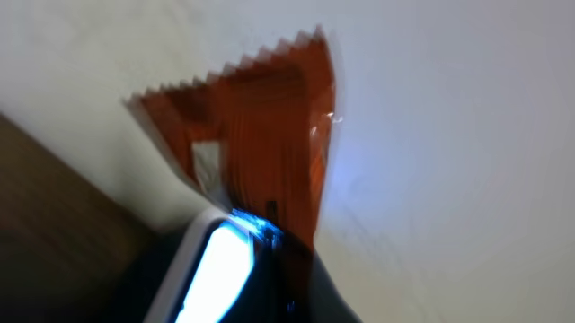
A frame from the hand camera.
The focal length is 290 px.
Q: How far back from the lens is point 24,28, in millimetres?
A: around 157 millimetres
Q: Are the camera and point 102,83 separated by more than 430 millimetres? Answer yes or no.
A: no
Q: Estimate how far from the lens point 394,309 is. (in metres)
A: around 0.272 metres
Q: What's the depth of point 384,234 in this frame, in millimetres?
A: around 252 millimetres
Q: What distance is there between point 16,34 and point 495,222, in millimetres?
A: around 395 millimetres
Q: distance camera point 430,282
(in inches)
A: around 10.9 inches
